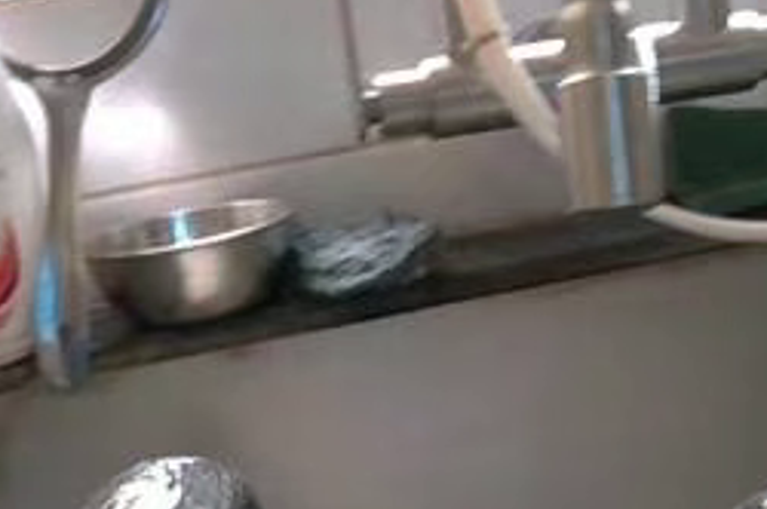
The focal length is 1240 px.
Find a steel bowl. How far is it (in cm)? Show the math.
Pixel: (200, 265)
Endpoints: (103, 286), (285, 244)
Apparent span = √((285 - 103)² + (286 - 244)²) = 187 px
Actual span ≈ 7.3 cm
Distance from the camera = focal length × actual span / apparent span = 1240 × 7.3 / 187 = 48.4 cm
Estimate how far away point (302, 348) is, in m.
0.50
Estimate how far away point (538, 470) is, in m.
0.54
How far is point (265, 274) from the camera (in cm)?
48.6
